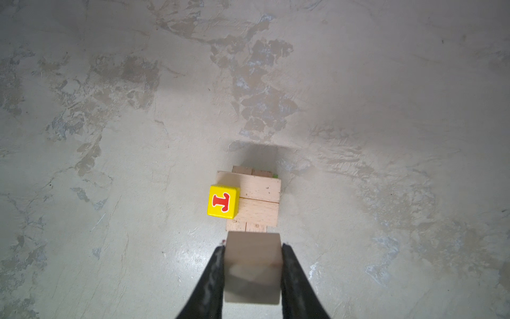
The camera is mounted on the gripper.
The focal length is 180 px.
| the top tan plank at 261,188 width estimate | 24 mm |
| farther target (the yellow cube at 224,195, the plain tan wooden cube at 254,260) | the yellow cube |
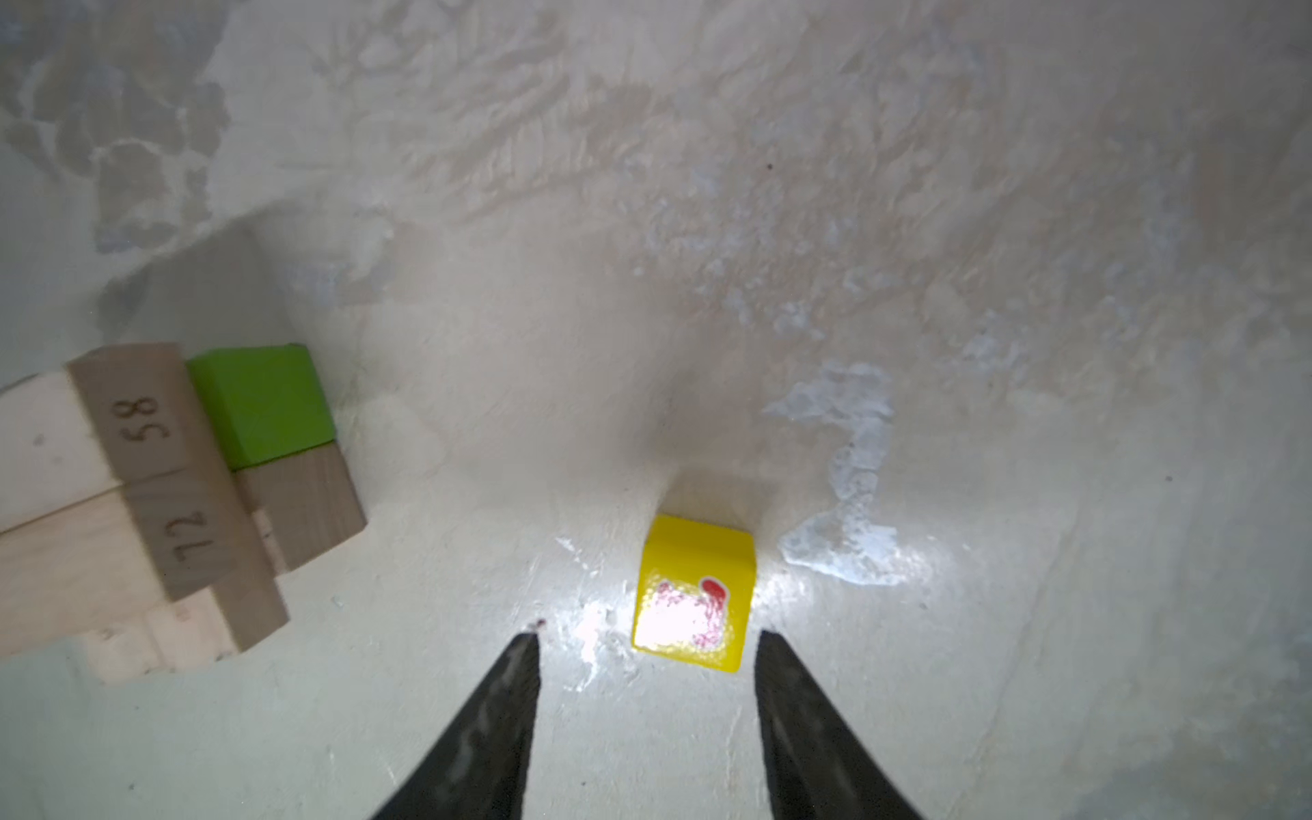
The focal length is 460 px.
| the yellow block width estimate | 28 mm |
